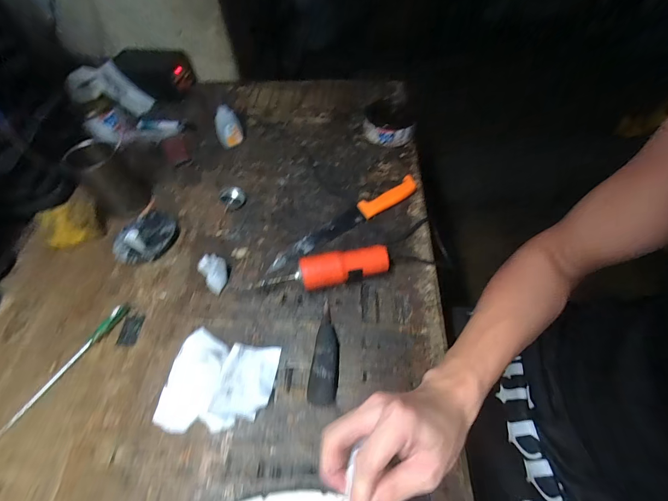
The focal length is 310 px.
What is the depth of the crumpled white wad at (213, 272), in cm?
46.1
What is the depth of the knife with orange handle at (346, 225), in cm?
51.8
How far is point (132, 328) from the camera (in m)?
0.428
